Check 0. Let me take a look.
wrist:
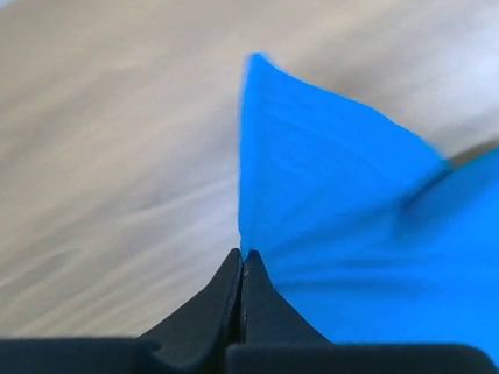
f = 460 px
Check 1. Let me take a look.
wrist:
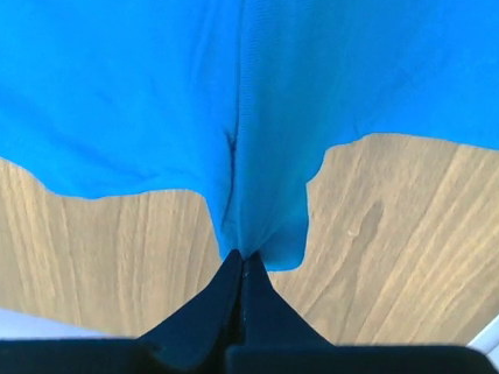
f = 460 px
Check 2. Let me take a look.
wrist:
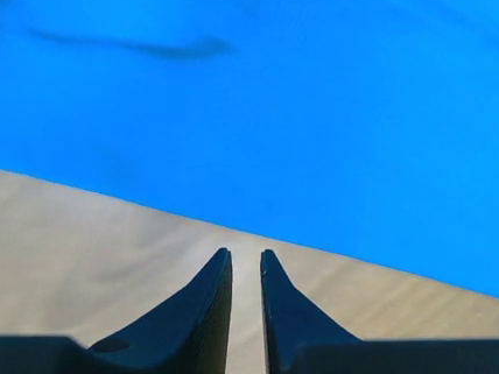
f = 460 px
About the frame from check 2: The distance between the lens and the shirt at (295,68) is 16 centimeters.
